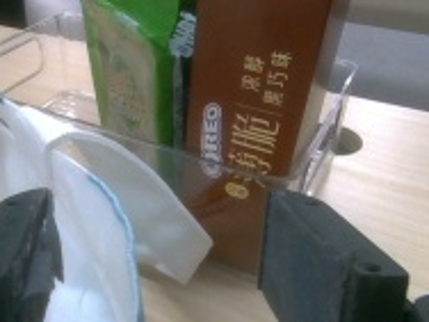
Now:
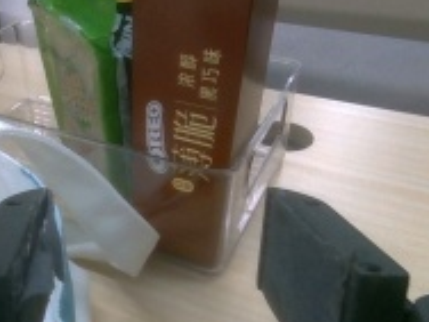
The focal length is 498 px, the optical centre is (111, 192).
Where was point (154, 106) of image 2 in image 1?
[212, 108]
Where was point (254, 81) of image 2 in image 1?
[319, 85]
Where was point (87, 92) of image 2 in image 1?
[139, 91]
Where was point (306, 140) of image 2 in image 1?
[355, 144]
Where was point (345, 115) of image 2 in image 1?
[395, 119]
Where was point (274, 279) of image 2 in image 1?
on the gripper
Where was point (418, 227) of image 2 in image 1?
out of view
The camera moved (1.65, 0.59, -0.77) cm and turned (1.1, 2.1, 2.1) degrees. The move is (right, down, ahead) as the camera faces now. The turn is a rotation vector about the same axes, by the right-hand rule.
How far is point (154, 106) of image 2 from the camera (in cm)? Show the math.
Match in image 1: (212, 108)
Lens distortion: small
Without the rotation = (212, 108) rotated by (-1.1, -2.1, -2.1) degrees = (190, 115)
Disparity in x = 190 - 154 = 36 px
Pixels from centre = 190 - 111 = 79 px
Depth = (focal length * move right - pixels from centre * move ahead) / disparity = (498 * 1.65 - 79 * (-0.77)) / 36 = (821.7 - (-60.83)) / 36 = 882.53 / 36 = 24.5 cm
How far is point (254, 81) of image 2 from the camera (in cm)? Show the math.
Match in image 1: (319, 85)
Lens distortion: small
Without the rotation = (319, 85) rotated by (-1.1, -2.1, -2.1) degrees = (293, 89)
Disparity in x = 293 - 254 = 39 px
Pixels from centre = 293 - 111 = 182 px
Depth = (focal length * move right - pixels from centre * move ahead) / disparity = (498 * 1.65 - 182 * (-0.77)) / 39 = (821.7 - (-140.14)) / 39 = 961.84 / 39 = 24.7 cm
